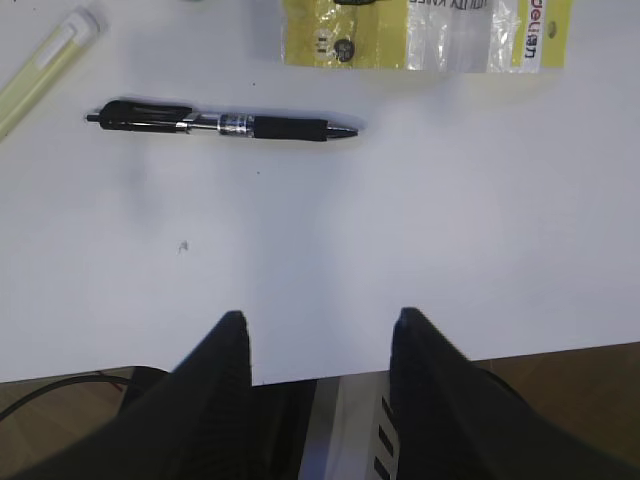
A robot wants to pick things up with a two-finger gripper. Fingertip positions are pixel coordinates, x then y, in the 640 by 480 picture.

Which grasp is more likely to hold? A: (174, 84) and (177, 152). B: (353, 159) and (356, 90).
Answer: A

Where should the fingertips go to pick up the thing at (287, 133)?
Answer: [[219, 156], [220, 89]]

